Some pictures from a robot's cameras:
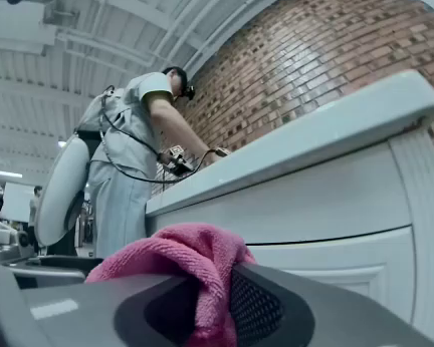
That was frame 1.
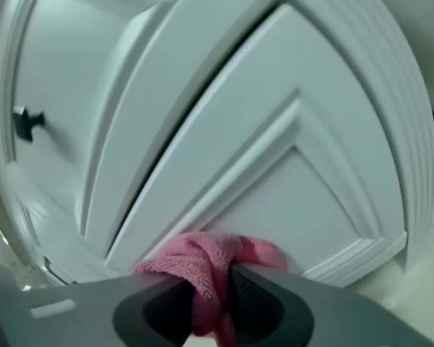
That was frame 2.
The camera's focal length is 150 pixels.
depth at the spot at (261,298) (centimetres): 6.0
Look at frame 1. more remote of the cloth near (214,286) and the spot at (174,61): spot at (174,61)
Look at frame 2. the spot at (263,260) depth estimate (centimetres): 10.5
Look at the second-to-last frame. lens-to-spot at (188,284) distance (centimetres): 7.4
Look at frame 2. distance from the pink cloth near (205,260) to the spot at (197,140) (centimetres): 7.5
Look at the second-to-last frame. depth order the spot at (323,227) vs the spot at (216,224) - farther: spot at (216,224)
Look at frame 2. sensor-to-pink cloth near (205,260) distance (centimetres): 9.0
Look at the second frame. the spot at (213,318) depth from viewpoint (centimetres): 7.5
